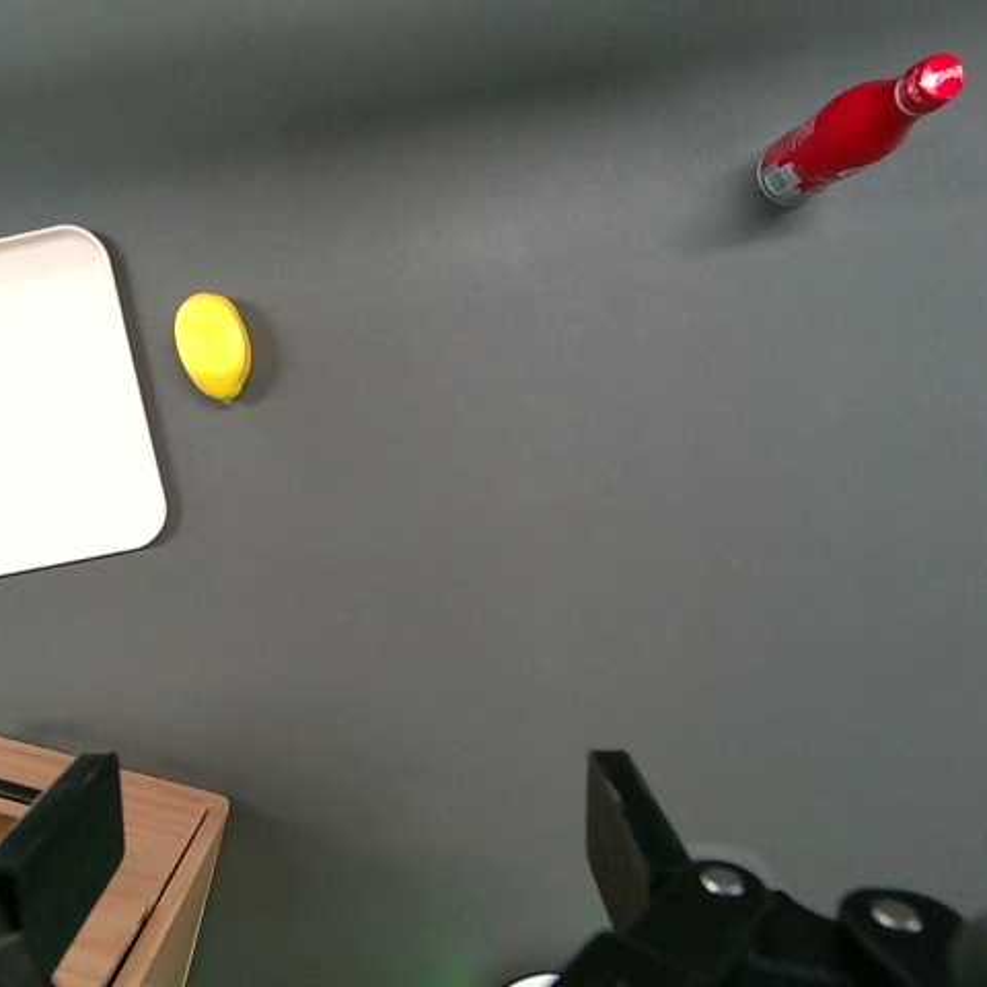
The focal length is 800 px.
true width of the yellow lemon	5.3 centimetres
length (the yellow lemon)	8.5 centimetres
depth to the yellow lemon	61.3 centimetres
